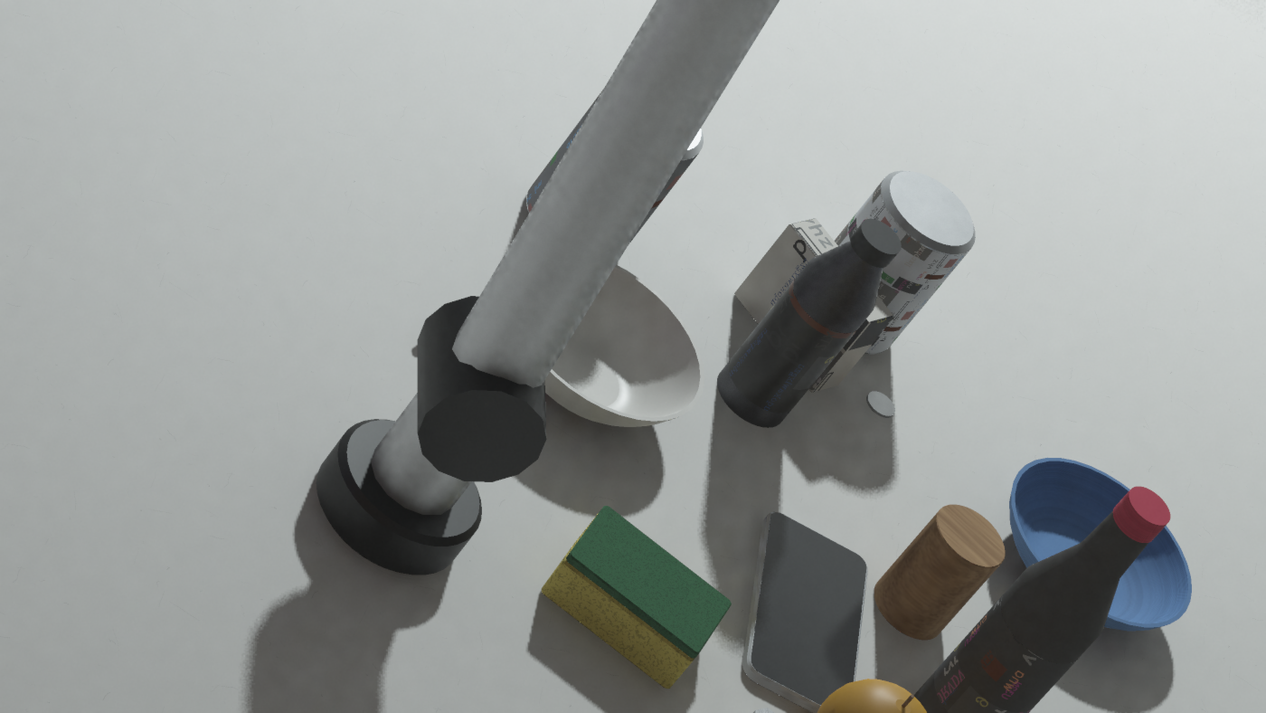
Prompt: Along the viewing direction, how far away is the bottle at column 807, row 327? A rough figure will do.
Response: 3.1 m.

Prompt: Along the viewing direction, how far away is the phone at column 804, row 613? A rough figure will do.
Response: 3.1 m.

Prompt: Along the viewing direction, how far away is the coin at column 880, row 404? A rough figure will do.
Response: 3.3 m.

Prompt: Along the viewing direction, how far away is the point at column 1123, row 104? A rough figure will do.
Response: 3.7 m.

